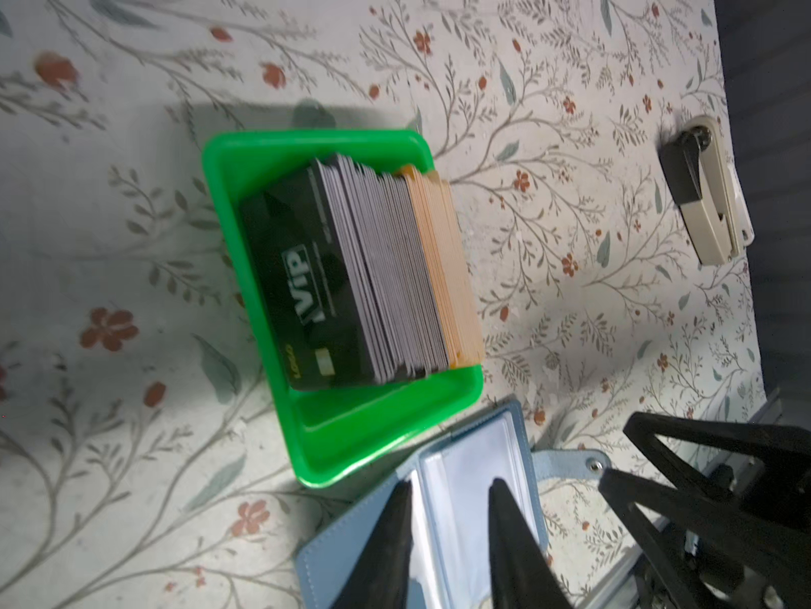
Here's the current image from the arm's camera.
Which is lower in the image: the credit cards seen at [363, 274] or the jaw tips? the jaw tips
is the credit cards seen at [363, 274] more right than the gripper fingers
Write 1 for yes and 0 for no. 0
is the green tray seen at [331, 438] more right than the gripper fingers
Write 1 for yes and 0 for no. 0
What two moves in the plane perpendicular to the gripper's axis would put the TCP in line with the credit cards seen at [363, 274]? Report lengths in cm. 3.4 cm to the left; 3.4 cm up
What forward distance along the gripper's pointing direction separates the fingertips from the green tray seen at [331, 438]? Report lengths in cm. 5.9 cm
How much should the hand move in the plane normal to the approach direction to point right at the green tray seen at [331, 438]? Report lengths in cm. 5.5 cm to the left; 3.9 cm down
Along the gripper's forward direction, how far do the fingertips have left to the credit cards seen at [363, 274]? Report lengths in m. 0.072 m
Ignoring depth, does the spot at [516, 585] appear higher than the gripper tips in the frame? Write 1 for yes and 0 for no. 0
